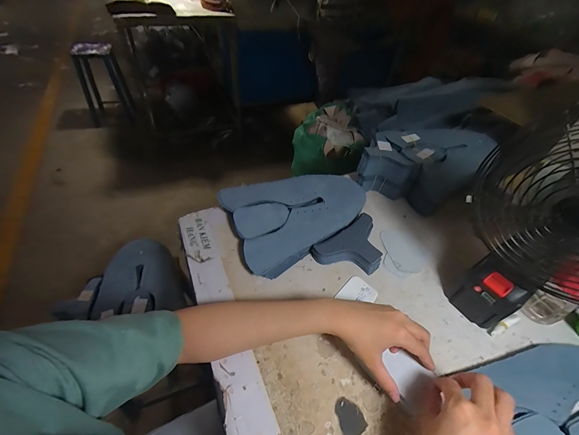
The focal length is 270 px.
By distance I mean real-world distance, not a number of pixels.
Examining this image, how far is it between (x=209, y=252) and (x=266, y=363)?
0.217 meters

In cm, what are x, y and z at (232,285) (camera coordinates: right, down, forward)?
(-9.8, 11.6, 46.3)

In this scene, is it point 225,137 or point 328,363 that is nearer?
point 328,363

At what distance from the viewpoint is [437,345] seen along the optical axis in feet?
1.348

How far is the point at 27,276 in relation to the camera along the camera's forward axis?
5.120 feet

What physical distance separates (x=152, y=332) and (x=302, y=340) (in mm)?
206

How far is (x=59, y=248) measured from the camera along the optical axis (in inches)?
63.26

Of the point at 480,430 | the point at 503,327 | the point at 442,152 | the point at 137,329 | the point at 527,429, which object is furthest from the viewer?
the point at 442,152

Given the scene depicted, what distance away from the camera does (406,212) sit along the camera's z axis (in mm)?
604

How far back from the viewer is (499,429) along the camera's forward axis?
247 mm

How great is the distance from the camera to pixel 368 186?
0.630 meters

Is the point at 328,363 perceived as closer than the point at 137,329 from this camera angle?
No

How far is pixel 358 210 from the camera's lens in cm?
56.2

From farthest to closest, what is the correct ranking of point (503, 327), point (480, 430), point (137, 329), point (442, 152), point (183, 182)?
point (183, 182), point (442, 152), point (503, 327), point (137, 329), point (480, 430)

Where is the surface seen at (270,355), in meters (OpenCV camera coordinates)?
(-0.027, 0.196, 0.385)

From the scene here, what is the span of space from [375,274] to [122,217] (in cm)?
178.1

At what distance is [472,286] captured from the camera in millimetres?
411

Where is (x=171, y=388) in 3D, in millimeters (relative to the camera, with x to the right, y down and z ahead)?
(-434, 629, 997)

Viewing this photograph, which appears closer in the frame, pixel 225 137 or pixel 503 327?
pixel 503 327

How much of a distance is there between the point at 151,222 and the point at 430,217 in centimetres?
169.5

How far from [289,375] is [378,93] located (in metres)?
1.370

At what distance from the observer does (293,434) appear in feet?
1.074

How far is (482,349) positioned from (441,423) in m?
0.206
